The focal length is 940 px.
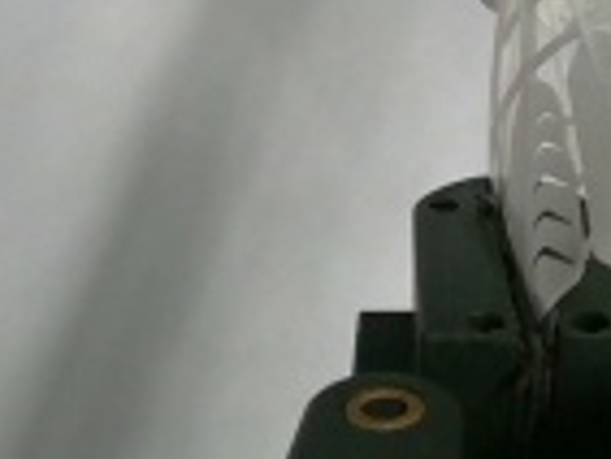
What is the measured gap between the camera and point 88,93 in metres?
0.221

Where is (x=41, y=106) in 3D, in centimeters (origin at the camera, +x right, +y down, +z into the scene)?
(-5.8, -2.8, 21.8)

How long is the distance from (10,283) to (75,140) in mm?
35

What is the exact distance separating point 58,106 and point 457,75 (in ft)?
0.315

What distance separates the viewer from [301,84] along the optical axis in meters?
0.230

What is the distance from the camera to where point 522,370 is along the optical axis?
0.268ft

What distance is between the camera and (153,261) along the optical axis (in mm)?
215

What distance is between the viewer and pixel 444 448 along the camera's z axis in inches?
2.74

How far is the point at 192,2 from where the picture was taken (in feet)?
0.753

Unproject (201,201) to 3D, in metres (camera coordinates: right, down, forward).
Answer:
(-0.023, -0.006, 0.220)

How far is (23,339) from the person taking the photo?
207 millimetres

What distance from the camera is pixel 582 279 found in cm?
9.1

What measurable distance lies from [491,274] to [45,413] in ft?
0.451

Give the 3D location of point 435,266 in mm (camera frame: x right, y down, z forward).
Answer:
(13, 4, 95)

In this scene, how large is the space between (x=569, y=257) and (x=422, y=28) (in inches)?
6.14

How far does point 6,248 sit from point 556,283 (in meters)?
0.149

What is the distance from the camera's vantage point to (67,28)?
22.3 centimetres
